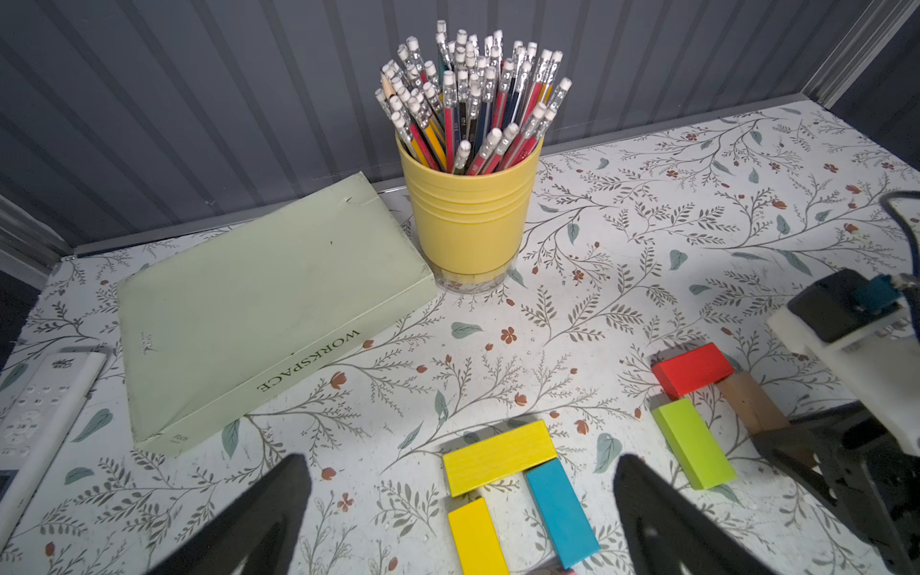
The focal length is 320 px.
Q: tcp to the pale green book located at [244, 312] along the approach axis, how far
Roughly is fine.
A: 200 millimetres
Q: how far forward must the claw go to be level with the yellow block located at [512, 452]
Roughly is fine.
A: 114 millimetres
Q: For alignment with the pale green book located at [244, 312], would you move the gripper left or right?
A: left
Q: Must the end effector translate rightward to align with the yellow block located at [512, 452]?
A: yes
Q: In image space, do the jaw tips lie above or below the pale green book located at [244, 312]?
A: below
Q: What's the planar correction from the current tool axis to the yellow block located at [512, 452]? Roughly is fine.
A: right: 43 millimetres, down: 143 millimetres
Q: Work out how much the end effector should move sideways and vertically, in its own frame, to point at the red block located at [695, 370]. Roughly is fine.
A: right: 212 millimetres, down: 107 millimetres
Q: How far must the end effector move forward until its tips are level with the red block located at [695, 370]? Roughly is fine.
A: 164 millimetres
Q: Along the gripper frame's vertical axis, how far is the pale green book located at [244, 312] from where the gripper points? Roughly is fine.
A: down: 71 millimetres
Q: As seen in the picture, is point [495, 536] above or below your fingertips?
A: below
